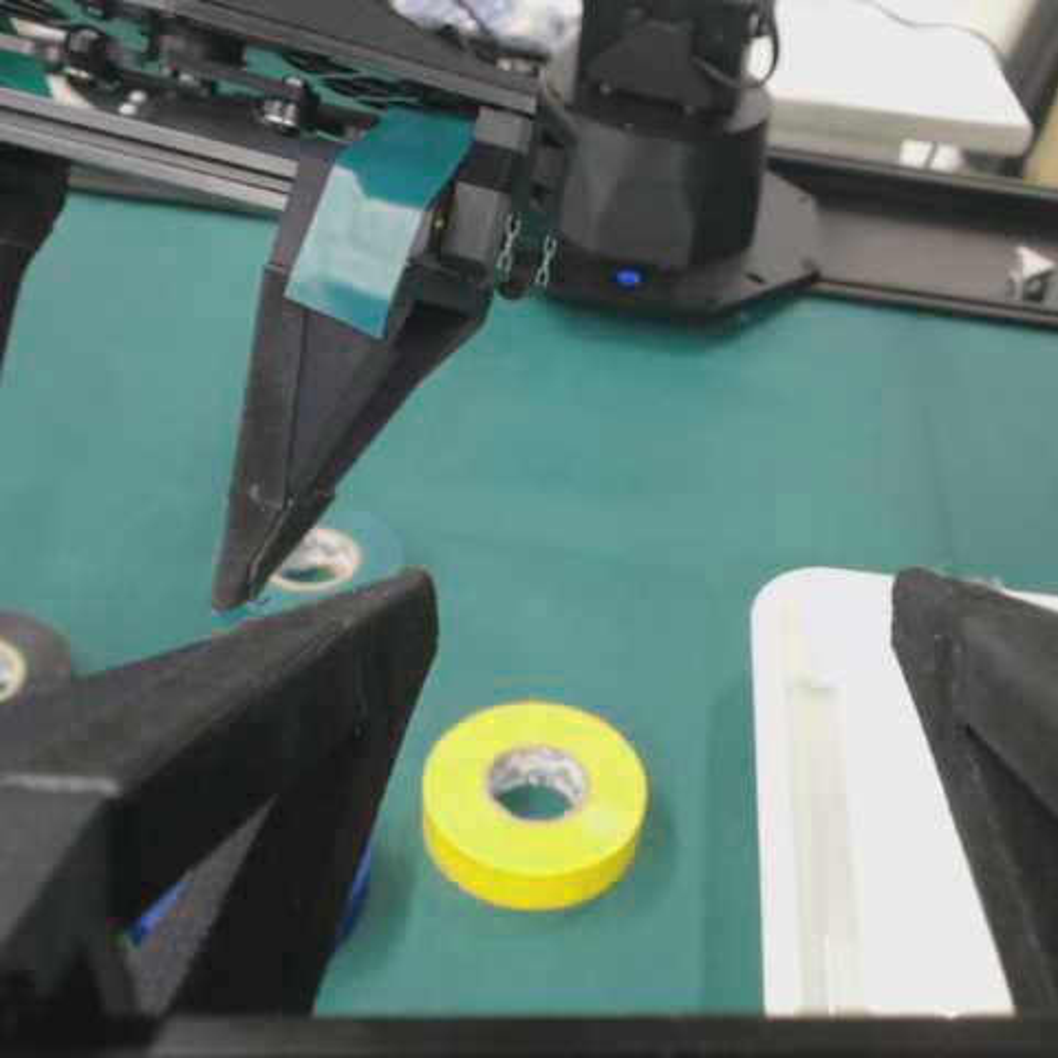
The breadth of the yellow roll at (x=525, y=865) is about 0.070 metres.
